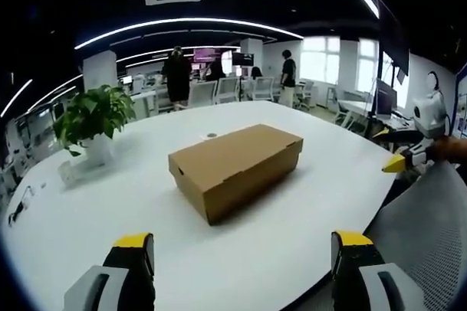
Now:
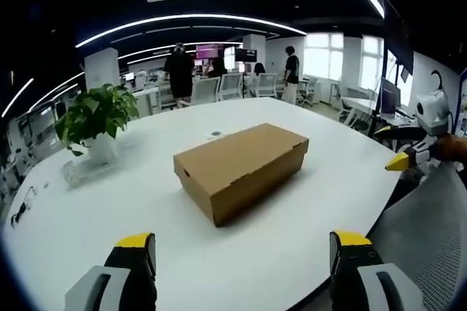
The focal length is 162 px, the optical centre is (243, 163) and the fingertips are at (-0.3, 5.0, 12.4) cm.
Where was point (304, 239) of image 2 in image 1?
[299, 238]
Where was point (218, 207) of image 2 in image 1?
[211, 204]
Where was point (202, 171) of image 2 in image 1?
[195, 169]
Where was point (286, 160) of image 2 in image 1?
[280, 159]
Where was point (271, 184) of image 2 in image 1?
[266, 183]
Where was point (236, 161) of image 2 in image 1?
[230, 159]
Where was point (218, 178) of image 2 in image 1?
[211, 176]
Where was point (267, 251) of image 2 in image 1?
[261, 249]
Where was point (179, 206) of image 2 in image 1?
[174, 205]
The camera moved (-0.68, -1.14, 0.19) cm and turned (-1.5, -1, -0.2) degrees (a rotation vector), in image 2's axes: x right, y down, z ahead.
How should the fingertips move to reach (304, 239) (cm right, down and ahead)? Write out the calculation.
Same point in image 1: (299, 238)
Lens distortion: too large to triangulate
Depth ≈ 26.0 cm
Right of the camera ≈ 11.1 cm
Down from the camera ≈ 14.0 cm
Offset = (right, down, depth) − fingertips = (11.1, 14.0, 26.0) − (-0.3, 5.0, 12.4) = (11.4, 9.0, 13.6) cm
Between the fingers? no
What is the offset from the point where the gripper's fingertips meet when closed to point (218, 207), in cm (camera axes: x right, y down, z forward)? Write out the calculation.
Same point in image 1: (211, 204)
Lens distortion: small
Corrected for the turn = (211, 204) rotated by (1.5, 1, 0.2) degrees = (214, 199)
Shift in y = 199 − 207 = -8 px, too small to triangulate
Depth ≈ 25.9 cm
Right of the camera ≈ -4.2 cm
Down from the camera ≈ 7.3 cm
Offset = (right, down, depth) − fingertips = (-4.2, 7.3, 25.9) − (-0.3, 5.0, 12.4) = (-3.9, 2.3, 13.5) cm
Between the fingers? no
